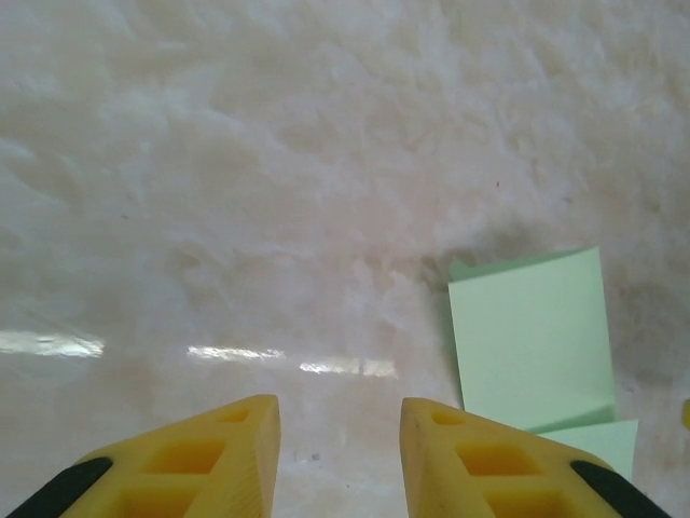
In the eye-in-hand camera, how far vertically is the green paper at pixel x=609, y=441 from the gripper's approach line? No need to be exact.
130 millimeters down in the wrist view.
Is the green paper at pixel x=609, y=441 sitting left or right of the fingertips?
My answer: right.
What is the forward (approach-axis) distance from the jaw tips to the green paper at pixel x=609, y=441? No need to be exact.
107 millimeters.
